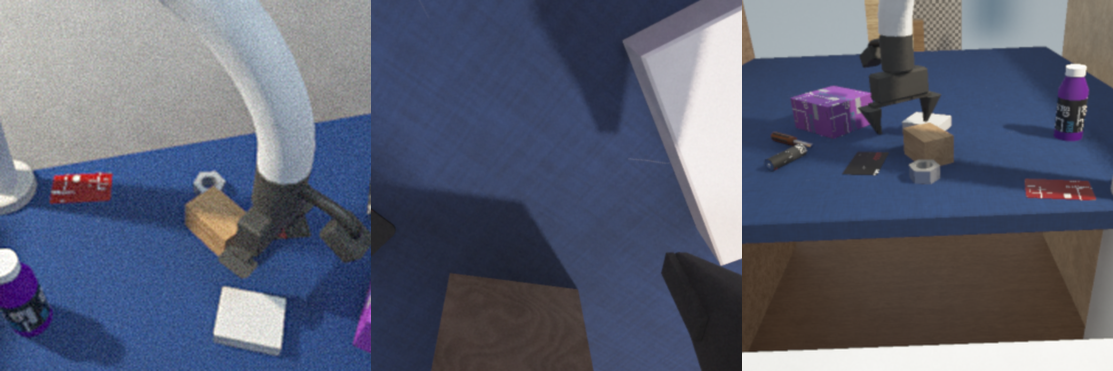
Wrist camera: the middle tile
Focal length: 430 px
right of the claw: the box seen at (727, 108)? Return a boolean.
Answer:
true
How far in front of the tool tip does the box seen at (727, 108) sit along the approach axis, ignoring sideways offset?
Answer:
0.4 inches
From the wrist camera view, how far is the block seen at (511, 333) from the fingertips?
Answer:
1.4 inches
